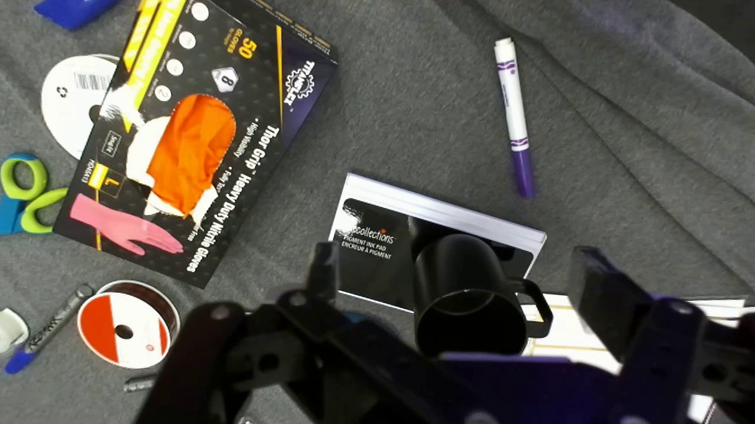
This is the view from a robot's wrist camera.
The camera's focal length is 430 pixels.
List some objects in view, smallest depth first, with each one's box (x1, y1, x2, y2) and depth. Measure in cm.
purple marker: [494, 38, 535, 198], 34.5 cm
ribbon spool: [41, 54, 118, 158], 36.8 cm
black mug: [414, 234, 553, 357], 39.3 cm
ribbon spool: [77, 280, 180, 369], 46.0 cm
blue marker: [5, 284, 94, 374], 50.1 cm

